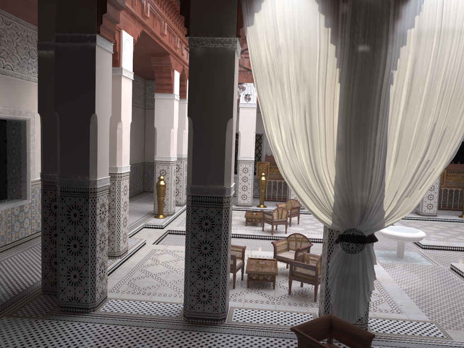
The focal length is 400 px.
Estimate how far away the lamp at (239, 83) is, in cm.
406.4
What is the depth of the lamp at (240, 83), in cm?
345.4
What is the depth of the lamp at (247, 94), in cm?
435.8
